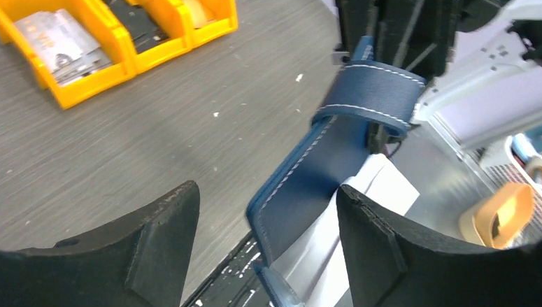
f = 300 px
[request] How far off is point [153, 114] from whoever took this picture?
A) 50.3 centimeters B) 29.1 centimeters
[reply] A
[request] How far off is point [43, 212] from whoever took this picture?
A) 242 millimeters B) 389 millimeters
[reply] B
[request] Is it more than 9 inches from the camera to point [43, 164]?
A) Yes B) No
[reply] A
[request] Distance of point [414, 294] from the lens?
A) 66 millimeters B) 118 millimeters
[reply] A
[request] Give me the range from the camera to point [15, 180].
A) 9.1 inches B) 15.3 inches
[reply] B
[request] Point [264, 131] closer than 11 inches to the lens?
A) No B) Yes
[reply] A
